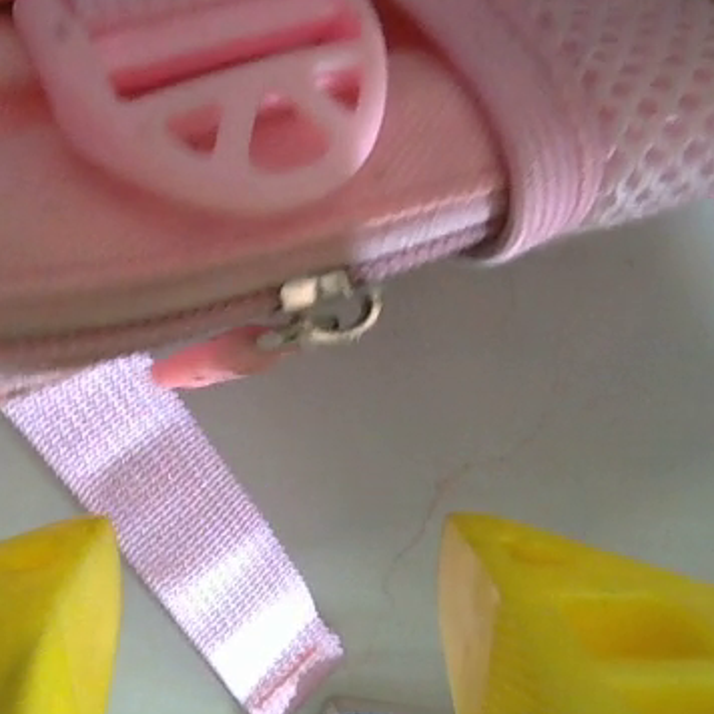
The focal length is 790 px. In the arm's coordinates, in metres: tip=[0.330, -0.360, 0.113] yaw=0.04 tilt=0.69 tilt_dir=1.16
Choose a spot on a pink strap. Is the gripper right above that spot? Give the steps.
Pink strap: at (119, 438)
Going straight down, the gripper lands at: (141, 478)
Offset right in the picture ~ -0.006 m
Offset up in the picture ~ 0.009 m
Picture right, in the arm's axes = (cos(yaw), sin(yaw)) = (cos(0.04), sin(0.04)) = (0.999, 0.040)
Picture up, in the arm's axes = (-sin(yaw), cos(yaw)) = (-0.040, 0.999)
Move = offset right * picture right + offset up * picture up = -0.006 * (0.999, 0.040) + 0.009 * (-0.040, 0.999) = (-0.006, 0.009) m
New position = tip + move = (0.330, -0.360) + (-0.006, 0.009) = (0.324, -0.351) m
Length of the move = sqrt((-0.006)**2 + 0.009**2) = 0.011 m
Lined up (within 0.02 m)? 0.011 < 0.02, so yes
